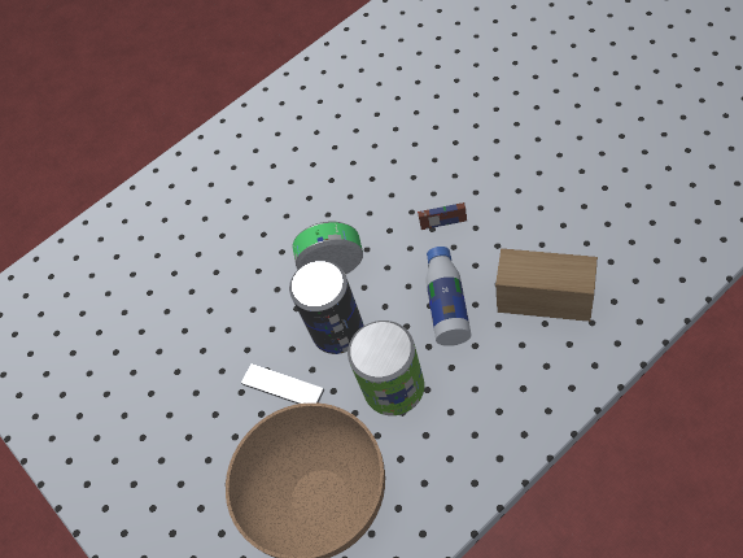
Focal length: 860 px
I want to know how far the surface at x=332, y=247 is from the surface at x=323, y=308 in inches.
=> 5 inches
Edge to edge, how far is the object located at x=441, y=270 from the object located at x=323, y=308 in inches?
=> 3 inches
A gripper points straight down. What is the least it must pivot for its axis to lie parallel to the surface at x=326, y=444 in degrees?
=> 49 deg
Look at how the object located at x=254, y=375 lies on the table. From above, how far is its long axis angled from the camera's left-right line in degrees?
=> 23 deg
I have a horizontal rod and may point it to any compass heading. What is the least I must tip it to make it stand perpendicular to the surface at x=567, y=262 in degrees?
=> 90 deg
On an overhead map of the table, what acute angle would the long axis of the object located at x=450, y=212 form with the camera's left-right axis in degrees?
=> 8 deg
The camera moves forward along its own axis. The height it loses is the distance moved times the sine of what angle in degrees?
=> 59 deg
